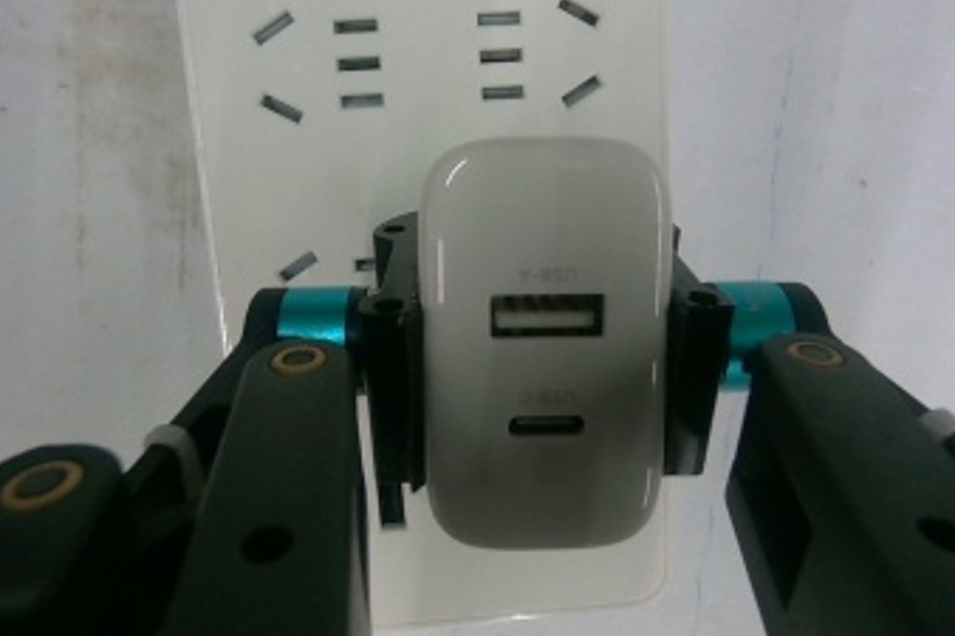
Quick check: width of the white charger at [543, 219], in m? about 0.026 metres
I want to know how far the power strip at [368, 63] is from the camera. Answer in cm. about 10.9 centimetres
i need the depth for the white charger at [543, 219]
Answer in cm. about 6.2 centimetres
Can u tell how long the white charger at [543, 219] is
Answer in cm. about 4.6 centimetres
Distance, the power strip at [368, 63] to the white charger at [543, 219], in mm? about 62 millimetres
